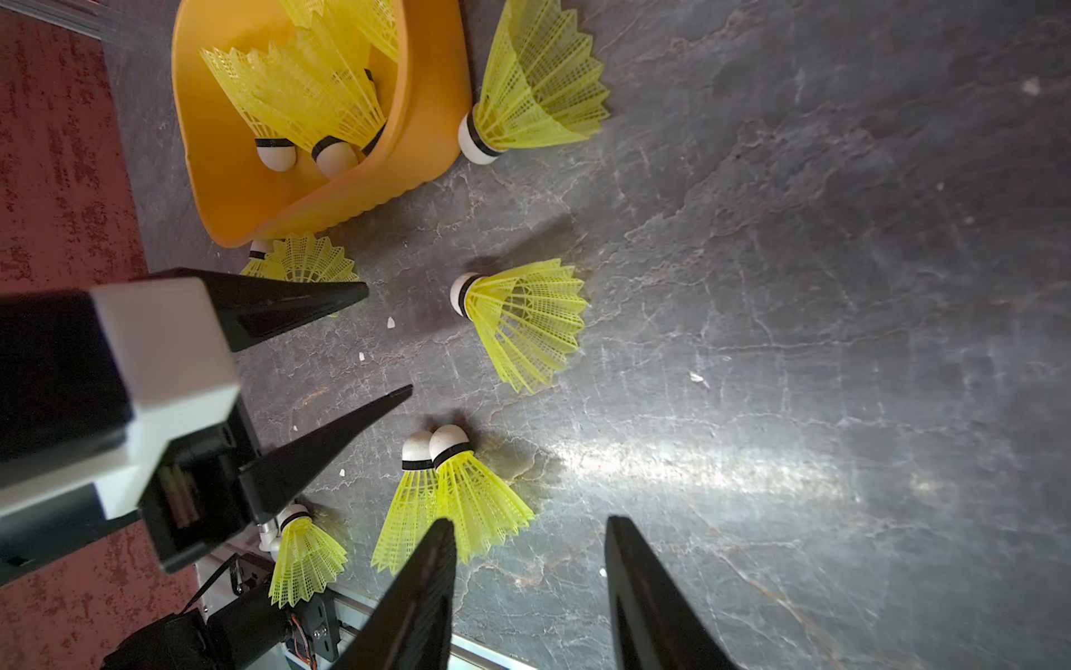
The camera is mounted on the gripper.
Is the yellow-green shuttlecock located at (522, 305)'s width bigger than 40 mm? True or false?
True
